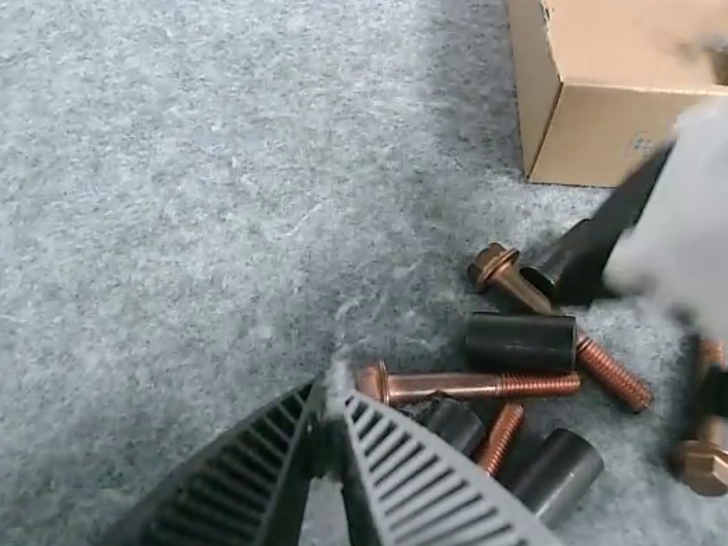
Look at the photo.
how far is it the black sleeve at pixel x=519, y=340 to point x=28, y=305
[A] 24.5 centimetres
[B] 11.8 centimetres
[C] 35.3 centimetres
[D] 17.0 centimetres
[D] 17.0 centimetres
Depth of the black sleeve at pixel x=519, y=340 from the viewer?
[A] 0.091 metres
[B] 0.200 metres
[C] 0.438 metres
[B] 0.200 metres
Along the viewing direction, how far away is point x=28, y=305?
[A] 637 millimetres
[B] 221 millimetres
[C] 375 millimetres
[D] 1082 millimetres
[B] 221 millimetres
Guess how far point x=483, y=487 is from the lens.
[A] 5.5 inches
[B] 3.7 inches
[B] 3.7 inches
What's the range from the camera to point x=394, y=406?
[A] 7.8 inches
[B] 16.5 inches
[A] 7.8 inches
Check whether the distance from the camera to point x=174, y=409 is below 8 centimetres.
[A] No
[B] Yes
[A] No
